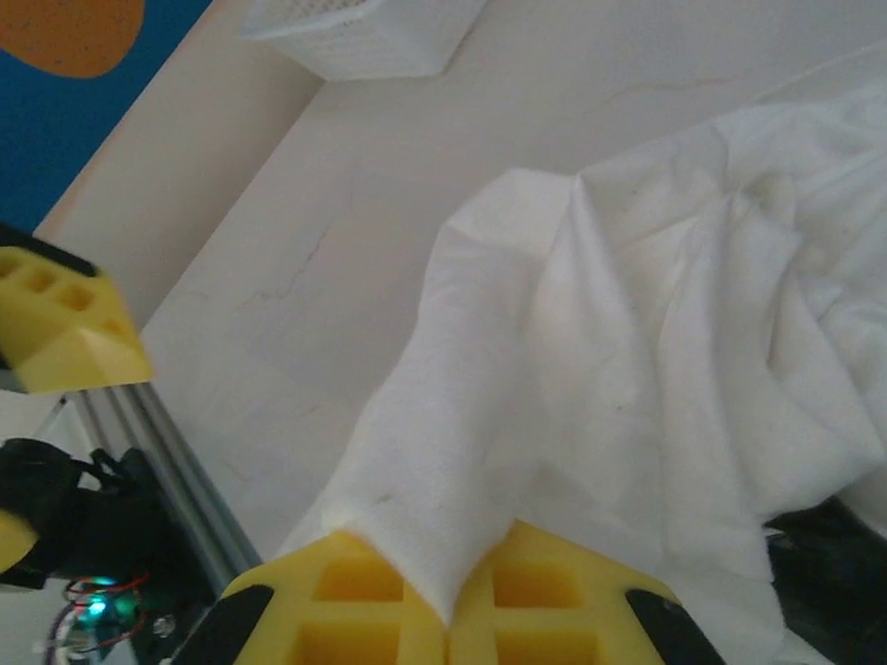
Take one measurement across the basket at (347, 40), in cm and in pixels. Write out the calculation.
Actual size ≈ 20.3 cm
Edge pixels: (252, 40), (460, 40)
Apparent size = 460 − 252 = 208 px
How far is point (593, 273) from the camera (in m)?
0.187
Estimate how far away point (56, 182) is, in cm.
55.9
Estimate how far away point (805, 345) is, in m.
0.188
